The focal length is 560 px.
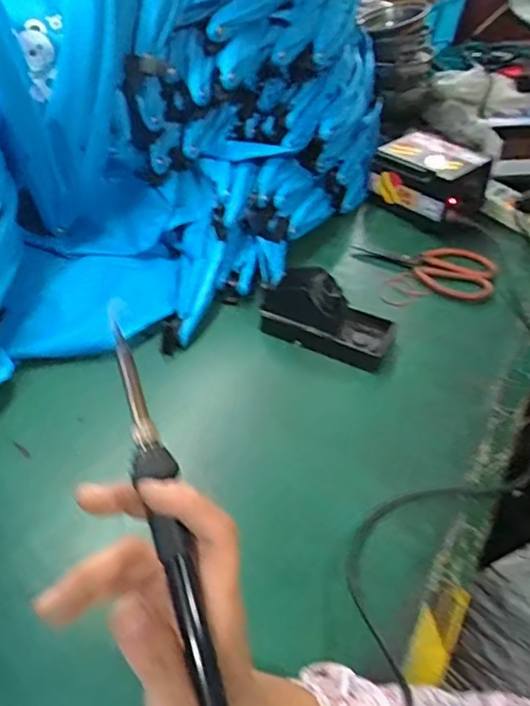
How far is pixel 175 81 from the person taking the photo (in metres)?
0.67

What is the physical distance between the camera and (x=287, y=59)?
0.72 metres

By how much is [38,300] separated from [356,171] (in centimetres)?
47.2

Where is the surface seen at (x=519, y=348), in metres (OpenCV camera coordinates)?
(0.298, -0.005, 0.659)

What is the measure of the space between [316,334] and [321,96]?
0.33 meters

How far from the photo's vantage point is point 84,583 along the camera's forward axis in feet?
0.92

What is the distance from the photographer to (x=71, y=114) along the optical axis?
24.45 inches

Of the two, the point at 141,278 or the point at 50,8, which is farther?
the point at 141,278

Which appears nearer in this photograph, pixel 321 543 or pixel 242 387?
pixel 321 543

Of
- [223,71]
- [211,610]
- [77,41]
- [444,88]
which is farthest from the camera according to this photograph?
[444,88]

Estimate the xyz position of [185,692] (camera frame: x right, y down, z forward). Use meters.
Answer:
(-0.035, 0.147, 0.245)

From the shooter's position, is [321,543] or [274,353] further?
[274,353]

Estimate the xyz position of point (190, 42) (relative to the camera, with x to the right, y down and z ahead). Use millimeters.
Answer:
(-87, -365, 663)

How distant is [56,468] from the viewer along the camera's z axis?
54.7 cm

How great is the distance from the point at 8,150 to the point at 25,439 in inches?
12.82

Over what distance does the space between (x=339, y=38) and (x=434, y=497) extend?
606 millimetres

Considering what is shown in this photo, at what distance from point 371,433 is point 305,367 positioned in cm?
11.5

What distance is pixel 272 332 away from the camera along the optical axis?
0.69 m

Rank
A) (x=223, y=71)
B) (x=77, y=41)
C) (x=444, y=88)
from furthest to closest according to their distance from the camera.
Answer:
(x=444, y=88) > (x=223, y=71) > (x=77, y=41)

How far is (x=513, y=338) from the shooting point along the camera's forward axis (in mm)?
666

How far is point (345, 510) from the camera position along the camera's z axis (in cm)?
53.1

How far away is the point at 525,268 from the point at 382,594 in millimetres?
485

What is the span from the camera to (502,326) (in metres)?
0.68
